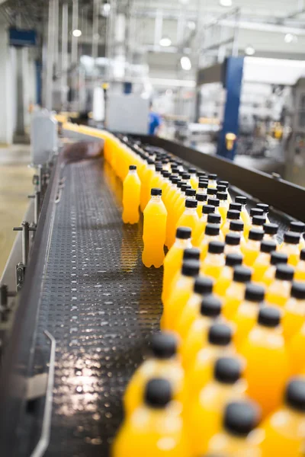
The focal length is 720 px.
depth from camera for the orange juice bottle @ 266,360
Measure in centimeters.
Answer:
The camera is 78.9 centimeters from the orange juice bottle @ 266,360.
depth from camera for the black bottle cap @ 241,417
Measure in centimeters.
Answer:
The camera is 61.7 centimeters from the black bottle cap @ 241,417.
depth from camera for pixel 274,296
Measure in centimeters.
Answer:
The camera is 94.1 centimeters from pixel 274,296.
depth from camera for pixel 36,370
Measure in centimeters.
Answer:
The camera is 96.3 centimeters from pixel 36,370.
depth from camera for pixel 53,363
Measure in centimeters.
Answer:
The camera is 98.4 centimeters from pixel 53,363.
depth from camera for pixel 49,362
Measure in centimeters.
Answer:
The camera is 98.9 centimeters from pixel 49,362.
